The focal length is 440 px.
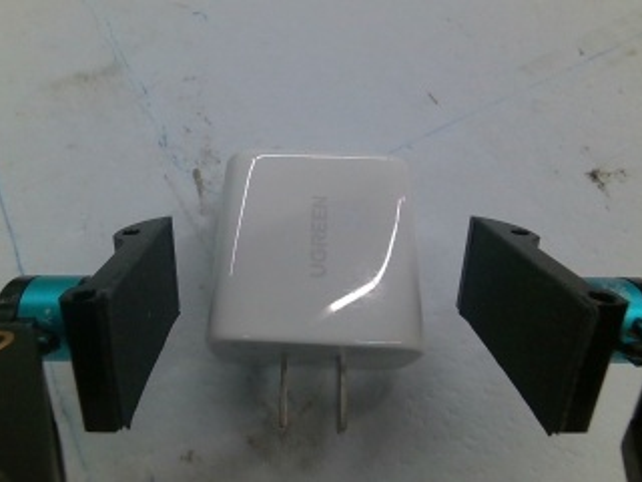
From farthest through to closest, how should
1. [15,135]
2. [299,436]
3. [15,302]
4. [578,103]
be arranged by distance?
[578,103] > [15,135] > [299,436] > [15,302]

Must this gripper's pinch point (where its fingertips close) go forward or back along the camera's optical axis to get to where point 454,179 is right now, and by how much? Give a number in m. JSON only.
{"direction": "forward", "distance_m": 0.029}

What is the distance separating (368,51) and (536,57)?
0.06 meters

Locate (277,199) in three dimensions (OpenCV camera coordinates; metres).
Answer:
(-0.010, -0.010, 0.101)

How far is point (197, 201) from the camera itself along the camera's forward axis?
0.433ft

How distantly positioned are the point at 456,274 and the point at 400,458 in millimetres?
52

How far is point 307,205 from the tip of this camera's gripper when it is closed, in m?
0.02

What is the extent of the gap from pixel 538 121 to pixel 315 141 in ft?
0.26

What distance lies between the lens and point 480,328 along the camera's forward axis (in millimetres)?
110

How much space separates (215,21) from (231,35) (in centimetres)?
1.0

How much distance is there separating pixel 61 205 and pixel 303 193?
0.08 m

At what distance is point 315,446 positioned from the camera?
0.11 m

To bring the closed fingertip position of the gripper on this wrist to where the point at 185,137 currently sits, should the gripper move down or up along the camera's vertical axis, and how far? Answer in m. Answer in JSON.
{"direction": "up", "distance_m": 0.042}

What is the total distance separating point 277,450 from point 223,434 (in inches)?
0.54

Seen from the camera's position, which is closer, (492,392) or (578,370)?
(578,370)

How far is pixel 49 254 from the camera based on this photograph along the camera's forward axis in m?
0.12

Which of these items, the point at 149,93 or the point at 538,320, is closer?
the point at 538,320

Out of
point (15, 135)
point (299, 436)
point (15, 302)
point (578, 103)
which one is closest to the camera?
point (15, 302)

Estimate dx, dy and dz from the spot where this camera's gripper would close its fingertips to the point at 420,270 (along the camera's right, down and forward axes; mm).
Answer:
(29, 1, 15)

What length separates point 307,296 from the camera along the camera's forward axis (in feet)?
0.30

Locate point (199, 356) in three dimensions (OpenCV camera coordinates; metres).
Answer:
(-0.032, 0.030, 0.112)

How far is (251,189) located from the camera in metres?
0.10

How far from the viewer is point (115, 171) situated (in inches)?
5.29

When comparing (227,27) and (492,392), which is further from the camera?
(227,27)

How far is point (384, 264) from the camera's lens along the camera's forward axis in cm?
9.7

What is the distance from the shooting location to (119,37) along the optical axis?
0.526ft

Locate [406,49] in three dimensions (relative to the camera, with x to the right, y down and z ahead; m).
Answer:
(0.032, -0.073, 0.168)
